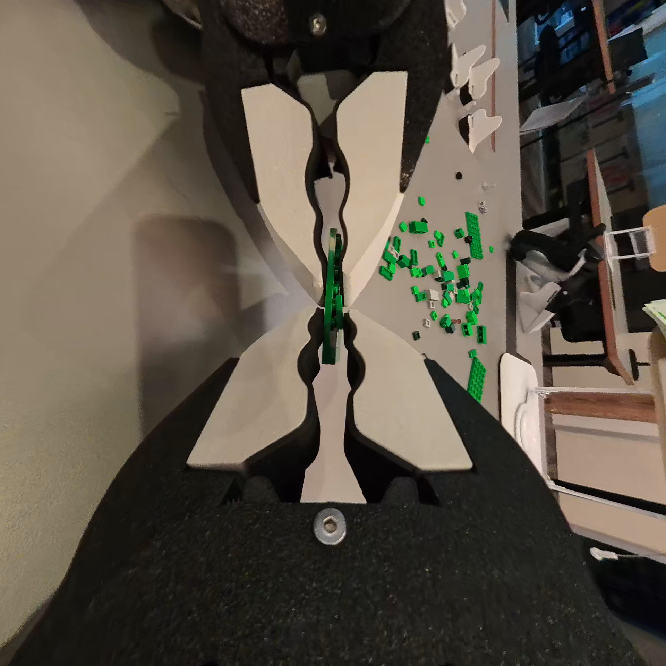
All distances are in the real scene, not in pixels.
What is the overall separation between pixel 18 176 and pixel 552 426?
4015mm

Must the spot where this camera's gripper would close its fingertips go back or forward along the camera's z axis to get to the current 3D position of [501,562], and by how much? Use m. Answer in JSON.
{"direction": "back", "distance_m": 0.098}

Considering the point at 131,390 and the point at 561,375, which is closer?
the point at 131,390

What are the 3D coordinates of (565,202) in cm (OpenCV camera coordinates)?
(315.2, -177.3, 379.3)

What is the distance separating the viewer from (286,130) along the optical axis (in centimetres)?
11.2

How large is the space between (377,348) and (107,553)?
8.2cm

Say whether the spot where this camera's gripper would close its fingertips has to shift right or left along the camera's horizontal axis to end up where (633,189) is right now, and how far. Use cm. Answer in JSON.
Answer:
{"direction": "right", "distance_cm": 356.3}

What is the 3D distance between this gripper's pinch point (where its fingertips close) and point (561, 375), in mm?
3963

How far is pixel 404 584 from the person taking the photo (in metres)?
0.04

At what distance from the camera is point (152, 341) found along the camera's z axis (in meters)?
0.14

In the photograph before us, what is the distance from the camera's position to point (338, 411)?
20.7cm

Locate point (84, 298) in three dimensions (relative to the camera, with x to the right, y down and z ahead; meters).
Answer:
(-0.108, -0.015, 0.121)

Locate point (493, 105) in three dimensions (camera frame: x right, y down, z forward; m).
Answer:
(0.354, -0.500, 0.615)

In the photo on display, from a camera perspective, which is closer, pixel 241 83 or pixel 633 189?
pixel 241 83

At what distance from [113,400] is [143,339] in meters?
0.03

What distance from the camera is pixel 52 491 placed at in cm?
10.9

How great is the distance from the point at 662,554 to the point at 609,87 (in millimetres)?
3842

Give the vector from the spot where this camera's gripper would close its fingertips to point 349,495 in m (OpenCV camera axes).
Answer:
(0.012, 0.129, 0.062)

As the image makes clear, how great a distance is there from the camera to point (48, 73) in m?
0.12

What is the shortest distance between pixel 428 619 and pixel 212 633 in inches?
1.19

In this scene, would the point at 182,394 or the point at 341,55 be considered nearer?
the point at 341,55

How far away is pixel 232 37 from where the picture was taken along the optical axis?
0.10 m

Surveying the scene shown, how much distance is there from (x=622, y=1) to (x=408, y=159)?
4.78 meters

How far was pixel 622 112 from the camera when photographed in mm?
3579

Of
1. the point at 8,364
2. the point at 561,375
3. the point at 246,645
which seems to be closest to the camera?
the point at 246,645

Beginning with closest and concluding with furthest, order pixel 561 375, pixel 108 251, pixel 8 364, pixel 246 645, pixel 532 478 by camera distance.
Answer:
pixel 246 645 < pixel 532 478 < pixel 8 364 < pixel 108 251 < pixel 561 375

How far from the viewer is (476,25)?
1.926 feet
